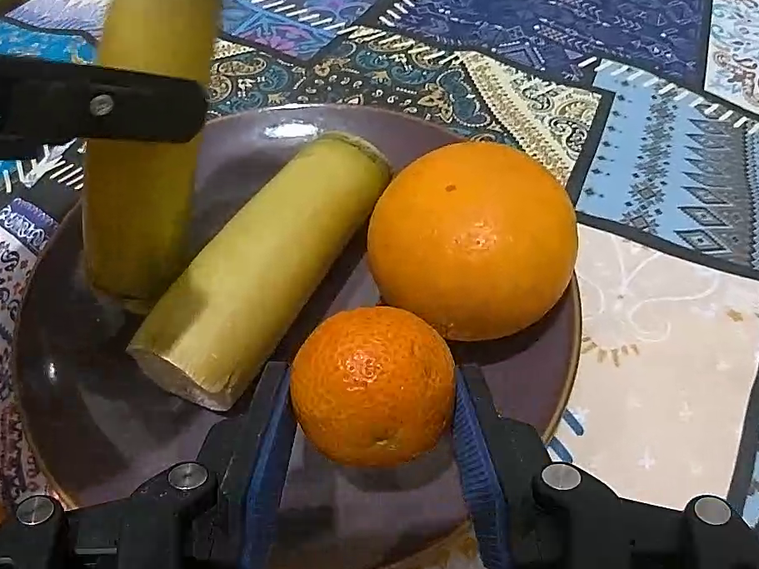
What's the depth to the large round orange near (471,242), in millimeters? Approximately 134 mm.
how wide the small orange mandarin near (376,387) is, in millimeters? Best guess: 36 mm.
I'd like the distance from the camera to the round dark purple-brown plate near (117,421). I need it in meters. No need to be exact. About 0.15 m from the camera.
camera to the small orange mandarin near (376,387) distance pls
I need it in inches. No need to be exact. The camera is 4 in from the small orange mandarin near (376,387).
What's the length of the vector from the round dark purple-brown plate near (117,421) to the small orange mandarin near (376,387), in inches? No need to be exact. Just about 4 in.
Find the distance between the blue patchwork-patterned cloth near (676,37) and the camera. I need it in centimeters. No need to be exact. Around 27 cm.
